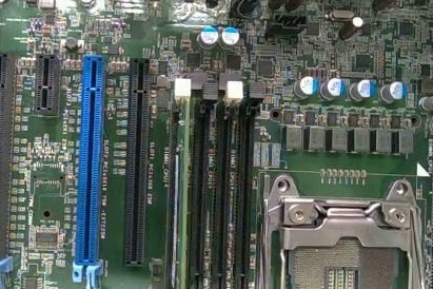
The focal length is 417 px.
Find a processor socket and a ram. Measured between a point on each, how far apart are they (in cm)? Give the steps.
Processor socket: at (343, 284), depth ≈ 18.8 cm
Ram: at (186, 221), depth ≈ 18.6 cm
Gap across the image ≈ 7.8 cm
Depth gap = 18.8 - 18.6 = 0.2 cm
Distance = √(gap across the image² + depth gap²) = √(7.8² + 0.2²) = 7.8 cm
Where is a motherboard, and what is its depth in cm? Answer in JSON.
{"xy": [49, 168], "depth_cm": 18.7}
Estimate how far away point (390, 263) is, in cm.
18.9
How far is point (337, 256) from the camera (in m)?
0.188
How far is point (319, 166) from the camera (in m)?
0.192
